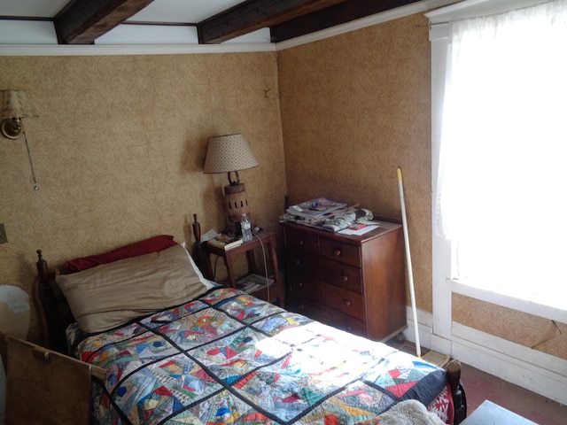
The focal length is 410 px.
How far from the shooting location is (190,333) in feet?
7.09

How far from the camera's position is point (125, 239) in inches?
109

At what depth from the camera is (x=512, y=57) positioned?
1.99 m

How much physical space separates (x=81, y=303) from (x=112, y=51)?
1535mm

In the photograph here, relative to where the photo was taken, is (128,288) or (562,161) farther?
(128,288)

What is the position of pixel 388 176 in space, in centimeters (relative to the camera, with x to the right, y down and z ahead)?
(70, -24, 276)

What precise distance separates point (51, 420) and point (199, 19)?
249 cm

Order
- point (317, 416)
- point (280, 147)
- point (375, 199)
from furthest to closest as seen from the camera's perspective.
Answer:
point (280, 147), point (375, 199), point (317, 416)

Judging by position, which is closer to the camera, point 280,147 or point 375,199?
point 375,199

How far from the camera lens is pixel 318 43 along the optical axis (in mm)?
3002

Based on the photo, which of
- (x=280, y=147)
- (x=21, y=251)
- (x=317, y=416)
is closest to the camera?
(x=317, y=416)

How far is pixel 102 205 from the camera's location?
2646 millimetres

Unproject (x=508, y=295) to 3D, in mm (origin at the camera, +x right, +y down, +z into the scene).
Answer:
(1229, 453, 2260)

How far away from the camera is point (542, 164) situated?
6.52 ft

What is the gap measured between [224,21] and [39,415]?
8.08 feet

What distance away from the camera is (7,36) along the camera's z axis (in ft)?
7.32

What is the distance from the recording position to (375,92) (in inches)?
107

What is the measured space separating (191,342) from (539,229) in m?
1.83

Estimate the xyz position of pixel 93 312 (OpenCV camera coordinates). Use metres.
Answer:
(-1.04, 0.54, 2.26)

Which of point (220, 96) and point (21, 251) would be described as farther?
point (220, 96)

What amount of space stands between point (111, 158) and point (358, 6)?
185cm

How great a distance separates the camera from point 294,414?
1487mm

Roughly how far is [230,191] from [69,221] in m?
1.05
